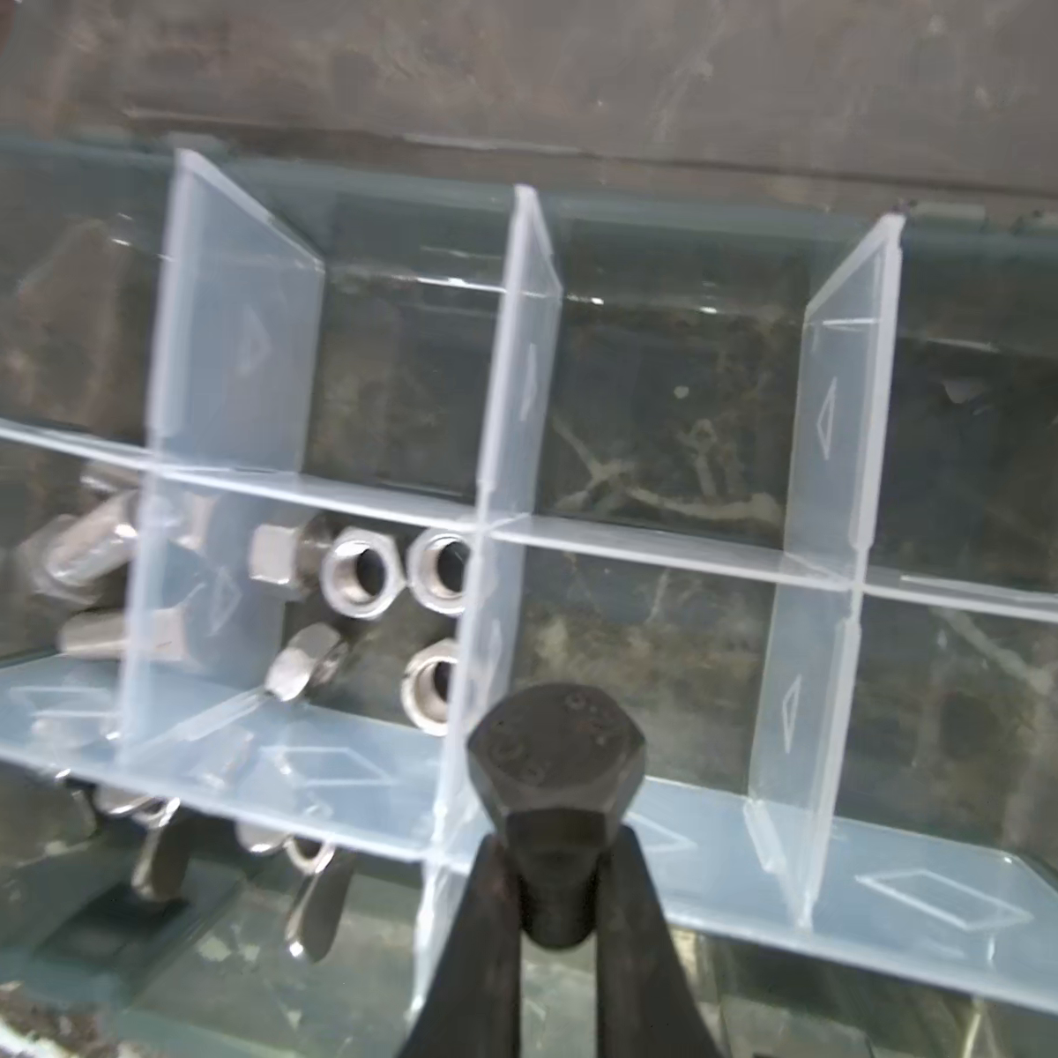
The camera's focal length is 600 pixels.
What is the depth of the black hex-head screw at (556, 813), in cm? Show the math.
True span ≈ 1.9 cm
Opposite edges: (498, 834), (639, 786)
Span in pixels = √((639 − 498)² + (834 − 786)²) = 149 px
Distance = focal length × true span / span in pixels = 600 × 1.9 / 149 = 7.7 cm
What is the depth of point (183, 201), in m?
0.124
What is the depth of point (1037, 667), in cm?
15.8
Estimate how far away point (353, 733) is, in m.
0.167
